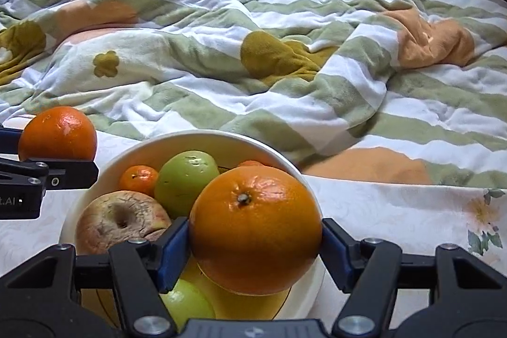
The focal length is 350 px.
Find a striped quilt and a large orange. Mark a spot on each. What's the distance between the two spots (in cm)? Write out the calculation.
Striped quilt: pixel (370, 73), depth ≈ 57.9 cm
Large orange: pixel (254, 222), depth ≈ 11.2 cm
Gap across the image ≈ 25.4 cm
Depth gap = 57.9 − 11.2 = 46.7 cm
Straight-line distance = √(gap across the image² + depth gap²) = √(25.4² + 46.7²) = 53.2 cm
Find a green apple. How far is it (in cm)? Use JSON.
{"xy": [186, 173], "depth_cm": 23.7}
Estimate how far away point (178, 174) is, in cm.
23.7
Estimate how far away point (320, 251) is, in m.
0.121
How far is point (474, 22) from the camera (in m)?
0.665
